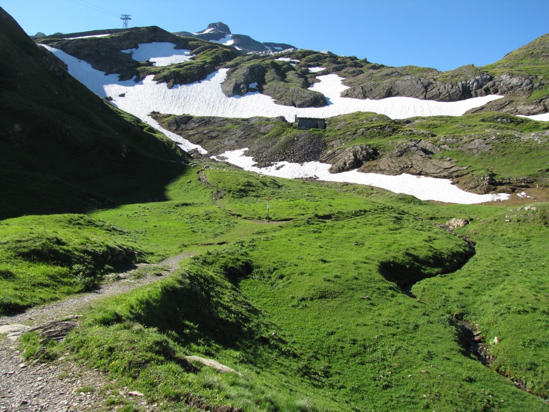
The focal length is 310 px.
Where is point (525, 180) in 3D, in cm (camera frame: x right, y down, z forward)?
(5493, -558, 6744)

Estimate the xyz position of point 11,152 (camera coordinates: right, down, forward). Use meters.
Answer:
(-43.03, -8.73, 50.34)

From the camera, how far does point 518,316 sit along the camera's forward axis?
22.0m

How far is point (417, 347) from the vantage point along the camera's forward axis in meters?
18.8

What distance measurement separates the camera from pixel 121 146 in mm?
66750

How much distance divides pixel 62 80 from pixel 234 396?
3621 inches

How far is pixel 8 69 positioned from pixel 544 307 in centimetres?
9421

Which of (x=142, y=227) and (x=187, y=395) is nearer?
(x=187, y=395)

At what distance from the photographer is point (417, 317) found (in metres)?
22.3

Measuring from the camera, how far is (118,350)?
966 cm

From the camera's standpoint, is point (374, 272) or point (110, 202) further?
point (110, 202)

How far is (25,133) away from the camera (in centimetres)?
5459

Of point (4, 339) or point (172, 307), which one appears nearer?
point (4, 339)

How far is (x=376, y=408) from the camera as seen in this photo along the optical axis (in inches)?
574

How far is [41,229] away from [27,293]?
28.3 ft

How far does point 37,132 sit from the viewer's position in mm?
56781

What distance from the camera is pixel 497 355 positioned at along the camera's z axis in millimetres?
19172

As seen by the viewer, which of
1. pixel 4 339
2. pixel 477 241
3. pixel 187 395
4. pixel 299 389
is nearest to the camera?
pixel 187 395

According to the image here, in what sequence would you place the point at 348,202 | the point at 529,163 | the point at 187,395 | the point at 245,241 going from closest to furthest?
1. the point at 187,395
2. the point at 245,241
3. the point at 348,202
4. the point at 529,163

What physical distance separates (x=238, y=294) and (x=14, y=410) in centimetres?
1572

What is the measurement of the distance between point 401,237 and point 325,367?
26445 mm

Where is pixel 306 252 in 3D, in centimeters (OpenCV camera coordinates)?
(334, 485, 3219)

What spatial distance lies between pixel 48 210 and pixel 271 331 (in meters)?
33.8
